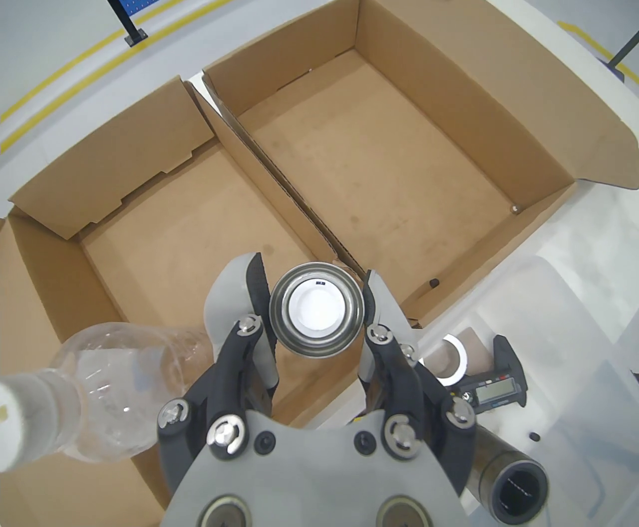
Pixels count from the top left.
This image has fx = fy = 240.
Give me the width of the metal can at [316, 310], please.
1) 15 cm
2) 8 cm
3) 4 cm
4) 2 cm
3
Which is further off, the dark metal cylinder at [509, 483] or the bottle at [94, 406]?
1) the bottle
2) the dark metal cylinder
2
